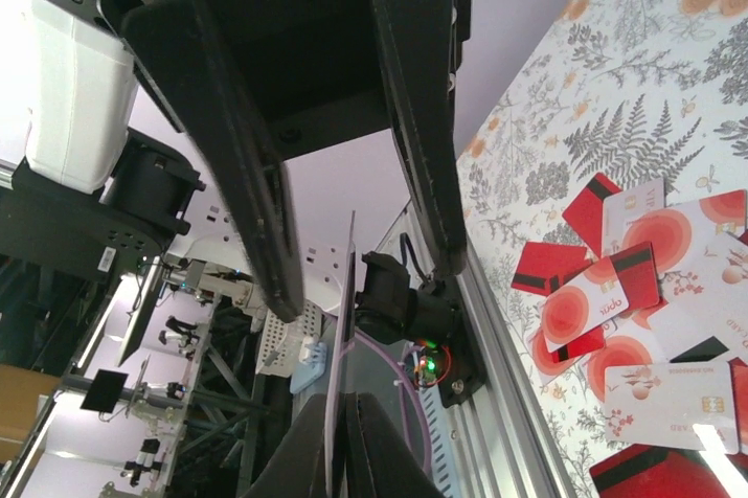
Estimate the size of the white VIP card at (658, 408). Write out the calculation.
Real span ≈ 8.1 cm
Endpoints: (604, 408), (733, 408)
Span in the image = 733 - 604 = 129 px
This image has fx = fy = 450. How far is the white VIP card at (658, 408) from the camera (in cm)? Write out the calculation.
Distance = focal length · real span / span in the image = 450 · 8.1 / 129 = 28.3 cm
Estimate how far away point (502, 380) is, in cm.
44.8
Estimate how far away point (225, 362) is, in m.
3.308
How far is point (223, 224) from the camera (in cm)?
41.1
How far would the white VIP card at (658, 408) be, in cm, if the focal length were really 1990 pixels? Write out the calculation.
Distance = focal length · real span / span in the image = 1990 · 8.1 / 129 = 125.0 cm
